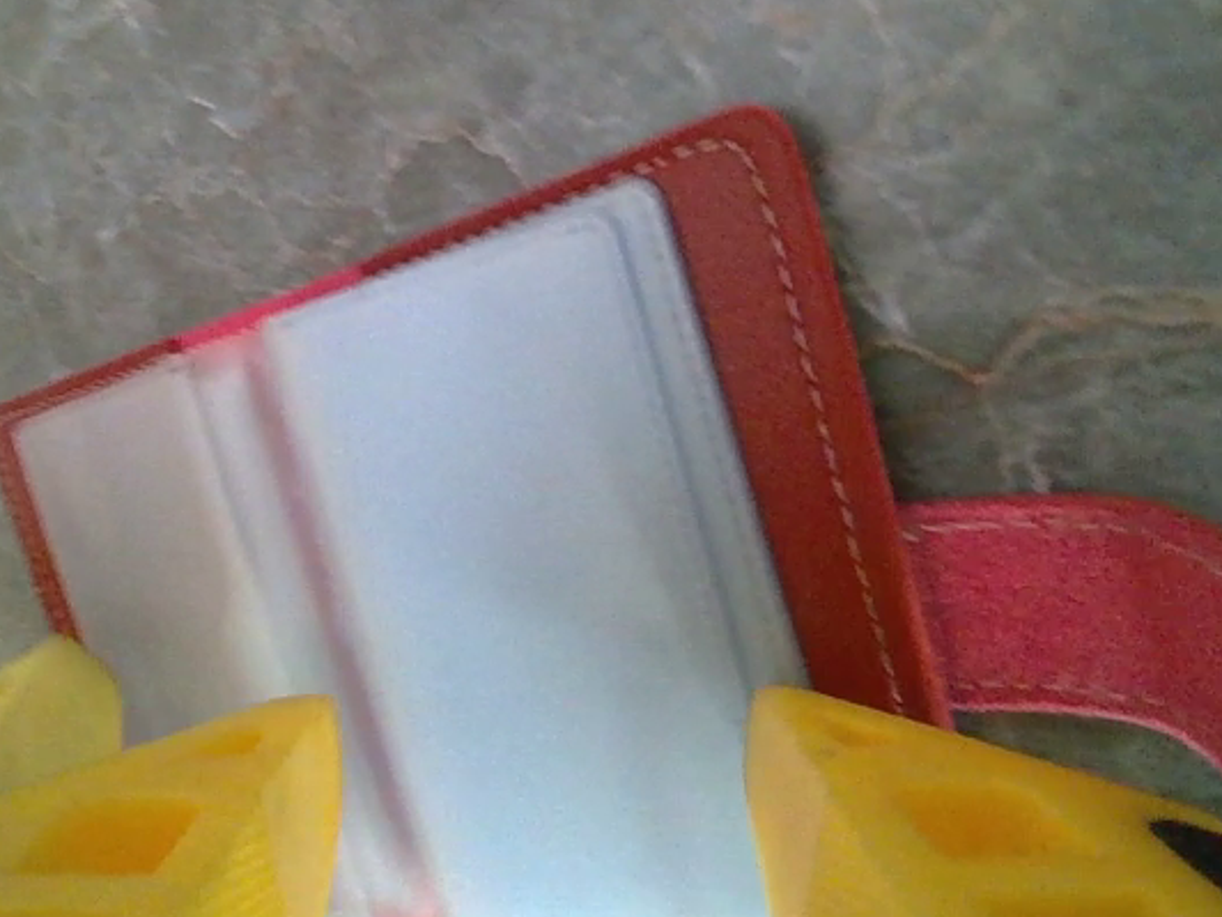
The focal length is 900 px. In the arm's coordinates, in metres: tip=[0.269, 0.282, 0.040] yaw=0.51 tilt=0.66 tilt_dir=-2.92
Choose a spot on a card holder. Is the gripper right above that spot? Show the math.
Card holder: pixel (481, 538)
Where the gripper would land: (611, 669)
Offset right in the picture ~ -0.017 m
Offset up in the picture ~ 0.012 m
Picture right, in the arm's axes = (cos(yaw), sin(yaw)) = (cos(0.51), sin(0.51)) = (0.873, 0.488)
Picture up, in the arm's axes = (-sin(yaw), cos(yaw)) = (-0.488, 0.873)
Move = offset right * picture right + offset up * picture up = -0.017 * (0.873, 0.488) + 0.012 * (-0.488, 0.873) = (-0.021, 0.002) m
New position = tip + move = (0.269, 0.282) + (-0.021, 0.002) = (0.248, 0.284) m
Distance to move = sqrt((-0.021)**2 + 0.002**2) = 0.021 m
Lined up (within 0.02 m)? 0.021 >= 0.02, so no
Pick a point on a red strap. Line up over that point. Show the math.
Red strap: pixel (1101, 607)
Where the gripper would land: (611, 669)
Offset right in the picture ~ 0.046 m
Offset up in the picture ~ 0.019 m
Picture right, in the arm's axes = (cos(yaw), sin(yaw)) = (cos(0.51), sin(0.51)) = (0.873, 0.488)
Picture up, in the arm's axes = (-sin(yaw), cos(yaw)) = (-0.488, 0.873)
Move = offset right * picture right + offset up * picture up = 0.046 * (0.873, 0.488) + 0.019 * (-0.488, 0.873) = (0.031, 0.039) m
New position = tip + move = (0.269, 0.282) + (0.031, 0.039) = (0.300, 0.321) m
Distance to move = sqrt(0.031**2 + 0.039**2) = 0.050 m
Lined up before moving (within 0.02 m)? 0.050 >= 0.02, so no
